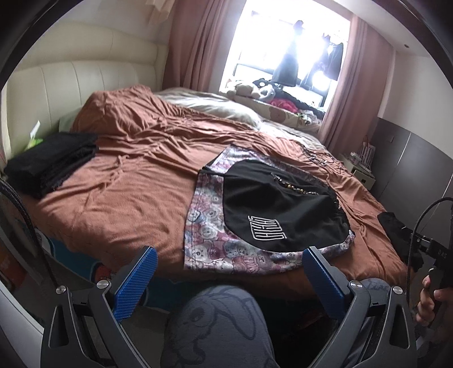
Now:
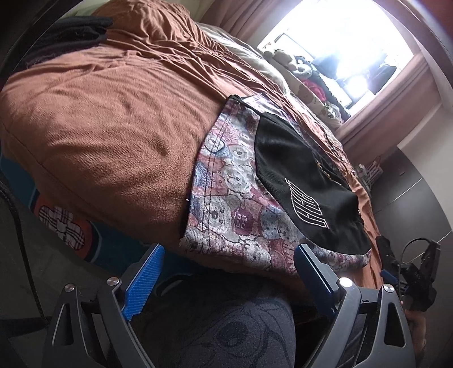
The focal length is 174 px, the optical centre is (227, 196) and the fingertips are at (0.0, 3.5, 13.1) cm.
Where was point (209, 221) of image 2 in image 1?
[195, 257]
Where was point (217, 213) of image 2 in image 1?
[199, 252]
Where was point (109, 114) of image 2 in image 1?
[133, 218]
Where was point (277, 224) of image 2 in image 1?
[237, 248]
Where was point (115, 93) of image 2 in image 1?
[129, 202]
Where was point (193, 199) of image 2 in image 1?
[185, 249]
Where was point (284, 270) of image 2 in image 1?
[245, 272]
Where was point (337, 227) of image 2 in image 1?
[299, 233]
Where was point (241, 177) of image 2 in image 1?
[211, 230]
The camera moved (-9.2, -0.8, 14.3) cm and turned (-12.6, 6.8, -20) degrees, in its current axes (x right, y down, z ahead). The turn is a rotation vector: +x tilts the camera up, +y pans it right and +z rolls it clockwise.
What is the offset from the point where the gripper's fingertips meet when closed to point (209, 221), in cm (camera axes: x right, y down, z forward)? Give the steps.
Match in image 1: (195, 257)
Lens distortion: too large to triangulate
Depth by eye ≈ 13.2 cm
Right of the camera = (x - centre x) · depth / focal length = (209 - 227) · 13.2 / 174 = -1.4 cm
Down from the camera = (y - centre y) · depth / focal length = (221 - 196) · 13.2 / 174 = 1.9 cm
From the fingertips = (right, down, depth) - fingertips = (-1.4, 1.9, 13.2) - (0.0, 3.5, 13.1) = (-1.4, -1.6, 0.1) cm
Would the fingertips close on that exact spot? maybe
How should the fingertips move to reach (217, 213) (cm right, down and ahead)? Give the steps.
Match in image 1: (199, 252)
Lens distortion: too large to triangulate
Depth by eye ≈ 14.1 cm
Right of the camera = (x - centre x) · depth / focal length = (217 - 227) · 14.1 / 174 = -0.8 cm
Down from the camera = (y - centre y) · depth / focal length = (213 - 196) · 14.1 / 174 = 1.4 cm
From the fingertips = (right, down, depth) - fingertips = (-0.8, 1.4, 14.1) - (0.0, 3.5, 13.1) = (-0.8, -2.1, 1.0) cm
Would the fingertips close on that exact spot? no
